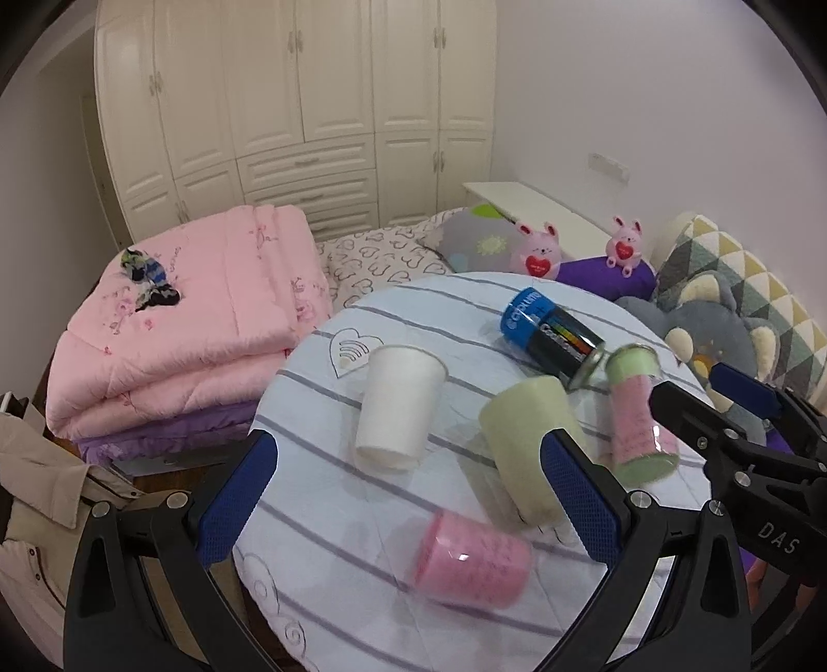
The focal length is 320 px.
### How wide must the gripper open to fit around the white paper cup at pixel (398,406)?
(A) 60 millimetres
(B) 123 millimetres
A

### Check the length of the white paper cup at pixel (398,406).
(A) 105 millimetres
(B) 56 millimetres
A

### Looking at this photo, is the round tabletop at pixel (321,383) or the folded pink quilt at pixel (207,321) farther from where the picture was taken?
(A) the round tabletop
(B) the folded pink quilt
B

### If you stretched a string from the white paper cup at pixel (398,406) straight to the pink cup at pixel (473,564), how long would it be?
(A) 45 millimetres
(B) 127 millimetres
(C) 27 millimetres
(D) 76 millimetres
B

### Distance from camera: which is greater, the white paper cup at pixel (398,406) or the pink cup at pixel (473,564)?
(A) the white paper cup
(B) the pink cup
A

